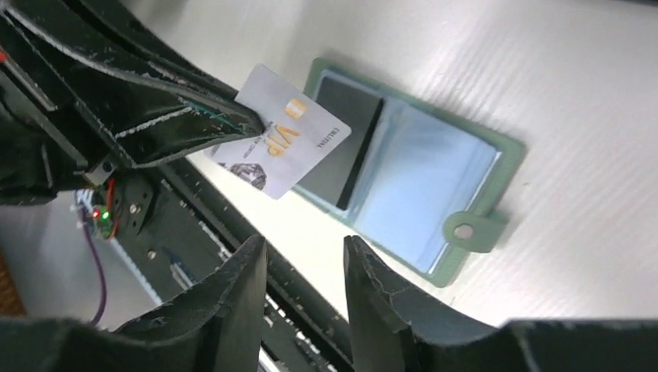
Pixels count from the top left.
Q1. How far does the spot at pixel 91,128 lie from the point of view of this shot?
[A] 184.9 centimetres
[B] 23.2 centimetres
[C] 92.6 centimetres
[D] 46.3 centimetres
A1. [B] 23.2 centimetres

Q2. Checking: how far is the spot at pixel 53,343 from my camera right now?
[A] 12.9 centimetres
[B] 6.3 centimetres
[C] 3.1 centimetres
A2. [C] 3.1 centimetres

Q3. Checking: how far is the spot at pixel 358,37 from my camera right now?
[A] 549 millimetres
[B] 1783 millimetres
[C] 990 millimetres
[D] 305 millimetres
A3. [D] 305 millimetres

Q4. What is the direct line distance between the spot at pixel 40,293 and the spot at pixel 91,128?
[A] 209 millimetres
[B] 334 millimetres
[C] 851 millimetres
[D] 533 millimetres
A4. [D] 533 millimetres

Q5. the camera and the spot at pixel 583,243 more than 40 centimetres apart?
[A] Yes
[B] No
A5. [B] No

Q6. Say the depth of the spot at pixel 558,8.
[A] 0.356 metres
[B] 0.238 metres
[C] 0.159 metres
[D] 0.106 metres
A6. [B] 0.238 metres

